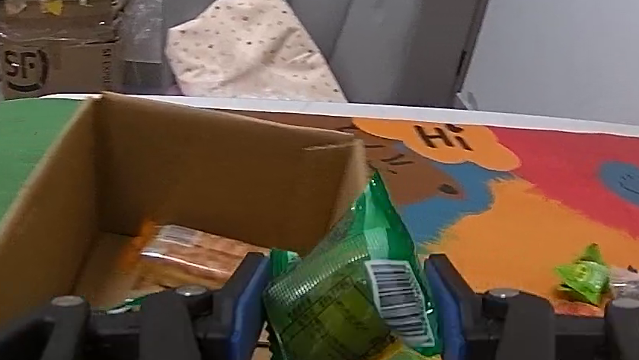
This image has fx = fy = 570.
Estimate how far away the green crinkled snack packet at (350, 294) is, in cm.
13.8
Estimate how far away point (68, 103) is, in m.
0.476
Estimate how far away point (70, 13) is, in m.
1.493
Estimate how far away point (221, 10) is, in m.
0.983
